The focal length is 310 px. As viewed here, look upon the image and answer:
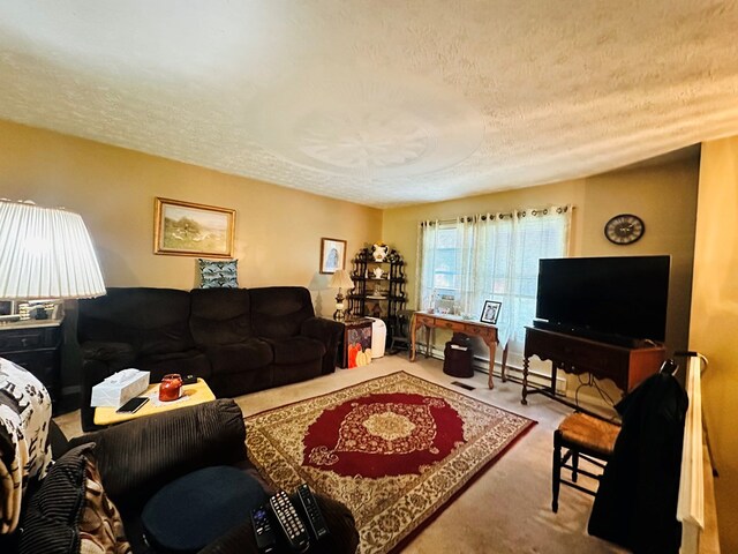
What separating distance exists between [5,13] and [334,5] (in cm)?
145

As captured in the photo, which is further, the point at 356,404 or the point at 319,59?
the point at 356,404

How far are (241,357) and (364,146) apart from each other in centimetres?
224

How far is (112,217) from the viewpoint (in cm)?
303

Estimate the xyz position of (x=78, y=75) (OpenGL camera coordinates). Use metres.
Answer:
(-1.70, 1.18, -1.82)

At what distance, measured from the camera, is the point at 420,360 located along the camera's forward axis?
14.6 ft

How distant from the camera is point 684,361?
2564mm

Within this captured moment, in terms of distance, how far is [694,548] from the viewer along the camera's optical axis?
648 mm

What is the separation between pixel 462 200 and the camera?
4.39 m

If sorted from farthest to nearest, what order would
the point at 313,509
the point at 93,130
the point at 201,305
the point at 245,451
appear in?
the point at 201,305 → the point at 93,130 → the point at 245,451 → the point at 313,509

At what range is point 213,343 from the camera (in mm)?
3260

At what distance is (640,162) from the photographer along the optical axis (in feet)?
9.21

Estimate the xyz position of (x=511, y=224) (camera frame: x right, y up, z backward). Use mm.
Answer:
(1750, 645, -3818)

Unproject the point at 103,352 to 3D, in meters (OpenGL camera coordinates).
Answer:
(-2.03, -0.58, -2.38)

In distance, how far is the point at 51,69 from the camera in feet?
5.82

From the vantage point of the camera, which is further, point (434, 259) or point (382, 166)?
point (434, 259)

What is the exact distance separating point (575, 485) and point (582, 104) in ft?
7.38

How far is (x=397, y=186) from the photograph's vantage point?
3857 mm

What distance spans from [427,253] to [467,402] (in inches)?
91.6

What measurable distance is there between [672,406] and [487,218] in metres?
3.09

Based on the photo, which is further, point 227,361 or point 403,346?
point 403,346

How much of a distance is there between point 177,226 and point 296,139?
6.07ft

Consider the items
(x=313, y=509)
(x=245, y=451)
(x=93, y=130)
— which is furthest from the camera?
(x=93, y=130)
